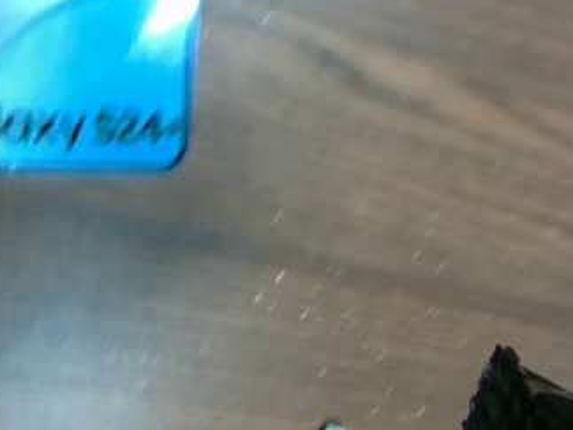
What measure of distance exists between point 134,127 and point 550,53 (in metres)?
0.15

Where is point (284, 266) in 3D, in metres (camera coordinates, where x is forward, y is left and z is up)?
(0.206, 0.001, -0.018)

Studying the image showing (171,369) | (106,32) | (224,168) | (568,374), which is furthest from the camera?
(568,374)

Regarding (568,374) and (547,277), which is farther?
(568,374)

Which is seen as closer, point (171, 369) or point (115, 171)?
point (115, 171)

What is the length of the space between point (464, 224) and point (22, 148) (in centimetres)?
15.9

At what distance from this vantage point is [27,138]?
0.15 metres

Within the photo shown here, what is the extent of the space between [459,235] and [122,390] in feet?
0.45

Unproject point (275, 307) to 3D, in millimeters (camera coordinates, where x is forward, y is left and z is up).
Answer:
(211, 5, -33)

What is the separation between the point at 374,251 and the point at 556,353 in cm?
11.1

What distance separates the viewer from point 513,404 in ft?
0.31

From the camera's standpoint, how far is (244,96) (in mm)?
177

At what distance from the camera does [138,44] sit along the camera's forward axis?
15.2 centimetres

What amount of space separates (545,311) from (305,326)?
0.354 ft

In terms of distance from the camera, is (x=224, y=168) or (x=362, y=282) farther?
(x=362, y=282)

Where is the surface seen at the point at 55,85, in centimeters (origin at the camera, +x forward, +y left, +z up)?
(14.9, 6.3, 3.5)

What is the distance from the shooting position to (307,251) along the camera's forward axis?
0.677 feet

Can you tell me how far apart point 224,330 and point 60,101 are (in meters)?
0.10

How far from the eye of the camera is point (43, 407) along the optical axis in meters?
0.20

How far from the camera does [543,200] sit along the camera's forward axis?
0.23m

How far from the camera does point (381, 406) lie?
0.25 meters

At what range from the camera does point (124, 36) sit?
15.0cm

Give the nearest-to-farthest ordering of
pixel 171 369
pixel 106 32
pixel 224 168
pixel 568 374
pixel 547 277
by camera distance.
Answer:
pixel 106 32 → pixel 224 168 → pixel 171 369 → pixel 547 277 → pixel 568 374
